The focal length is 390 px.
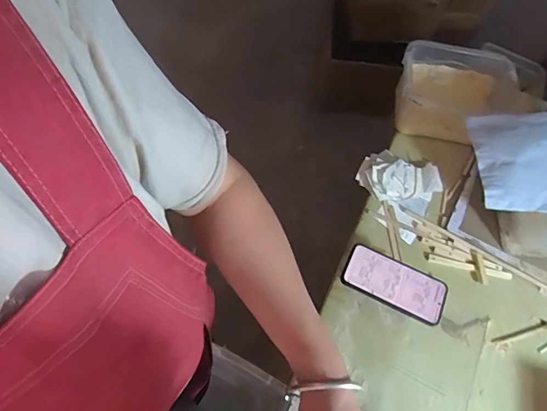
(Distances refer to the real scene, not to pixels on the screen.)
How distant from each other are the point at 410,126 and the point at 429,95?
0.09 metres

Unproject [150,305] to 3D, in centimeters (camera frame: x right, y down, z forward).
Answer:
(-8.1, 6.6, 26.0)

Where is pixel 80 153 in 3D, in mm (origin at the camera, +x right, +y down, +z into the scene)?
(-104, -28, 212)

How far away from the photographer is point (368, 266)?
66.1 cm

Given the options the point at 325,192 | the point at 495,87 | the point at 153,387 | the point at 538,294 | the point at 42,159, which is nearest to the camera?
the point at 42,159

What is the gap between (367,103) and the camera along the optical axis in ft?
6.52

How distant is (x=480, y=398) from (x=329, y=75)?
1739 millimetres

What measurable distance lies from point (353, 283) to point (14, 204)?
0.54 m

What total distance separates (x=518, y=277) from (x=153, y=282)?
761 mm

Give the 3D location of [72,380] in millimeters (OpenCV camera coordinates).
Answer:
(-115, 99, 224)

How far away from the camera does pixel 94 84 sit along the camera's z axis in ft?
0.74

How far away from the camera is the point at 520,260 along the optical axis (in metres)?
0.78

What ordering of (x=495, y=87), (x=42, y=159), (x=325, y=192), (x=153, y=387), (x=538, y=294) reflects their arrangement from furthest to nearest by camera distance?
1. (x=325, y=192)
2. (x=495, y=87)
3. (x=538, y=294)
4. (x=153, y=387)
5. (x=42, y=159)

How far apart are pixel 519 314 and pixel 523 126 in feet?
1.14

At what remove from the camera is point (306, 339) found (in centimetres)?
36.8

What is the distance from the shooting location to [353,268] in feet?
2.15

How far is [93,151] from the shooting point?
21.7cm

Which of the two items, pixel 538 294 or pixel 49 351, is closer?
pixel 49 351

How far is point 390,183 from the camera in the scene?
32.28 inches

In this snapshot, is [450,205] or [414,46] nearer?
[450,205]

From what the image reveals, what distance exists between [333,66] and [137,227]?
6.207ft

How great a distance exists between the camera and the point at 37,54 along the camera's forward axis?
191 mm

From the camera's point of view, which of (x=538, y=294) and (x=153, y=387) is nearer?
(x=153, y=387)
